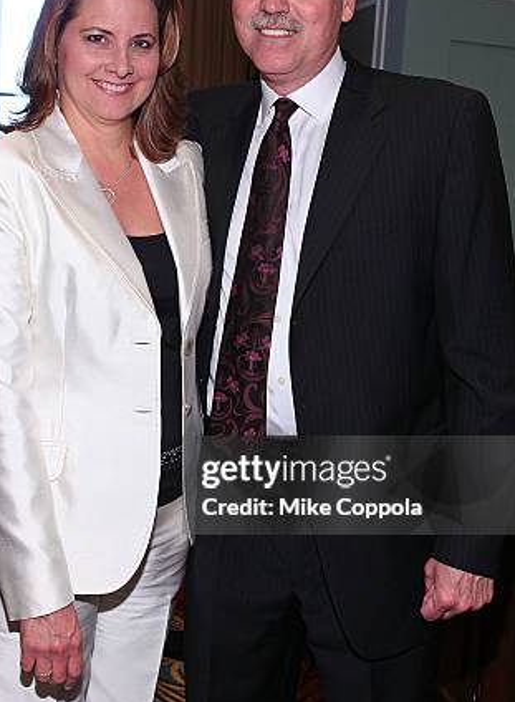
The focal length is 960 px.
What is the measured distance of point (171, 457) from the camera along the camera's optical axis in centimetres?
164

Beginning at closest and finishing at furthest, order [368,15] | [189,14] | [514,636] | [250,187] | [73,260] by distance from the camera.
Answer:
[73,260] < [250,187] < [514,636] < [368,15] < [189,14]

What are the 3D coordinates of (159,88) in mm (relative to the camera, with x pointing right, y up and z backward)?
(-181, 486, -1754)

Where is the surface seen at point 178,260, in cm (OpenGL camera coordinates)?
(-13, 15, -161)

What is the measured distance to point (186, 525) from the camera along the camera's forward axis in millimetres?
1716

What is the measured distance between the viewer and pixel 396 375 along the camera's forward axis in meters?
1.61

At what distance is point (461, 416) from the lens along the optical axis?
1580mm

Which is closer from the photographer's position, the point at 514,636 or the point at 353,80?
the point at 353,80

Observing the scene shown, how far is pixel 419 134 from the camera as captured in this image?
1563mm

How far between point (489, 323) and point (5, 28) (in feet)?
17.6

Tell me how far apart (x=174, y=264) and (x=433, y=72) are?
11.2 feet

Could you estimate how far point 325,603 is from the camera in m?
1.66

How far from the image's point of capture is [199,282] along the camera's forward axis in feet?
5.35

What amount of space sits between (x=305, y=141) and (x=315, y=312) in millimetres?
322

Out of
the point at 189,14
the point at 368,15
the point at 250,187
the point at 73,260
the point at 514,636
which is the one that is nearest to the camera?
the point at 73,260

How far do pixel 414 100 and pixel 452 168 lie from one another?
144mm

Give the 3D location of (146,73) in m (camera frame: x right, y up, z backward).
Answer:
(-0.19, 0.48, -1.63)

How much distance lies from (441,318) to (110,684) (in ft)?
2.85

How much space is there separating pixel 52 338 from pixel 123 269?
0.15m

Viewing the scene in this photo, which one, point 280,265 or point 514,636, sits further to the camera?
point 514,636

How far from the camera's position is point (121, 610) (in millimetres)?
1698

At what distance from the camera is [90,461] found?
4.93ft

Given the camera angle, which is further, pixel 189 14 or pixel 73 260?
pixel 189 14
